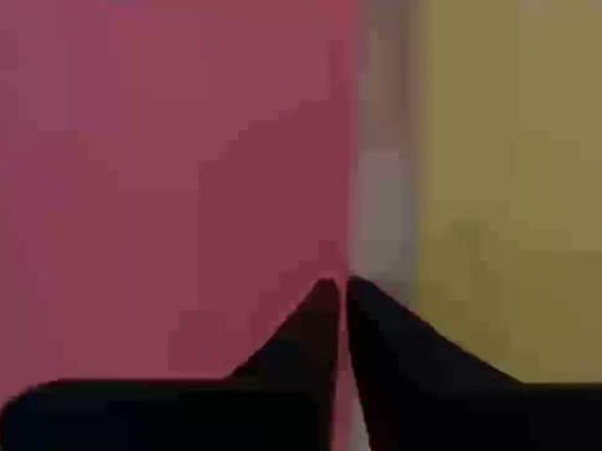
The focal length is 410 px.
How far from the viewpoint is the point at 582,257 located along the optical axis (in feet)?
0.359

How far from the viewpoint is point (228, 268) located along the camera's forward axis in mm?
130

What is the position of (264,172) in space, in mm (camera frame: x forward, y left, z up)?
(129, 12, 17)

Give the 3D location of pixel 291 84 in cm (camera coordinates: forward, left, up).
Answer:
(12.9, 0.3, 4.5)

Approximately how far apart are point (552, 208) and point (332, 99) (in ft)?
0.232

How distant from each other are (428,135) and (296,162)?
4.1 cm

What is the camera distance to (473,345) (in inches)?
4.54

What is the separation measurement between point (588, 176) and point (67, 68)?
0.550 ft

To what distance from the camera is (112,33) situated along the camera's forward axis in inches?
5.44

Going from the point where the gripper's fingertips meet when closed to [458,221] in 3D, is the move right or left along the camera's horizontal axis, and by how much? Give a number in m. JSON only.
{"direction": "right", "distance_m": 0.036}

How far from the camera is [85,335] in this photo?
0.136m

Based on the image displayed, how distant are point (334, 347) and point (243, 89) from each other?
0.304 feet

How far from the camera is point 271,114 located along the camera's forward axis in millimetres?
130

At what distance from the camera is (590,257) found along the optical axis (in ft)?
0.357

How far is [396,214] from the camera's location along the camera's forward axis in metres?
0.122

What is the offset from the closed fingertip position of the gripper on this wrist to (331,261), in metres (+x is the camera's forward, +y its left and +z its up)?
(0.016, 0.001, 0.008)

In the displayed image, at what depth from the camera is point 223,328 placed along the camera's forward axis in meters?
0.129

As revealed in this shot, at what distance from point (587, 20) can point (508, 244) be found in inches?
2.60

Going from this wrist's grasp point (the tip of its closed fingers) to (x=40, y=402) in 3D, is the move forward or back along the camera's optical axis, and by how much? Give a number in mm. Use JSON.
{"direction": "back", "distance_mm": 75}

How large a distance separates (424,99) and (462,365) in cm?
8.6

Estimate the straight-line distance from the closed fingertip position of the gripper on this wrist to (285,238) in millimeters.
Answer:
28

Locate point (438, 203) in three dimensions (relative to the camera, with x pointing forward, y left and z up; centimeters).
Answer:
(12.0, -4.1, 0.6)
